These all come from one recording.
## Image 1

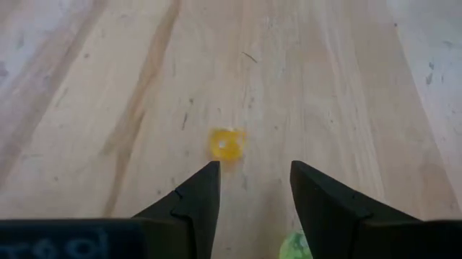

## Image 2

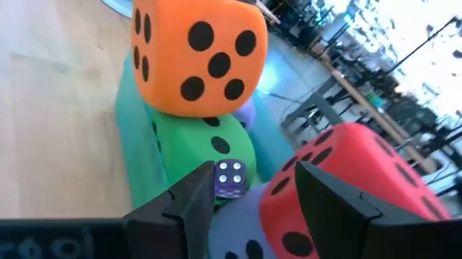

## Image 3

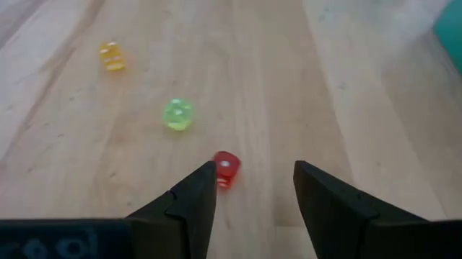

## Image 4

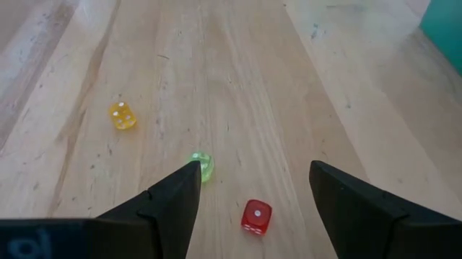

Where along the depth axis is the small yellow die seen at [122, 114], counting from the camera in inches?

6.1 inches.

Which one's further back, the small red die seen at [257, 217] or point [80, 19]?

Point [80, 19].

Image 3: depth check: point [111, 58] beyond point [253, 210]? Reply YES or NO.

YES.

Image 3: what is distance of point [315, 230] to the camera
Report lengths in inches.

3.3 inches.

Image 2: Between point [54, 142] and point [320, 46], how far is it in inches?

171.8 inches.

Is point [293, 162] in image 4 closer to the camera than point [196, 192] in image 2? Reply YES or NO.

NO.

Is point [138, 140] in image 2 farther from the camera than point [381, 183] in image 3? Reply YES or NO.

YES.

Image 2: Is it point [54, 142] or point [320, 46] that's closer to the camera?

Point [54, 142].

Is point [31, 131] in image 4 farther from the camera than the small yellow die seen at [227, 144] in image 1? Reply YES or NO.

YES.

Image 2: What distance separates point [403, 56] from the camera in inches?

125.4 inches.

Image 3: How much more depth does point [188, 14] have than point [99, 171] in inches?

3.5 inches.

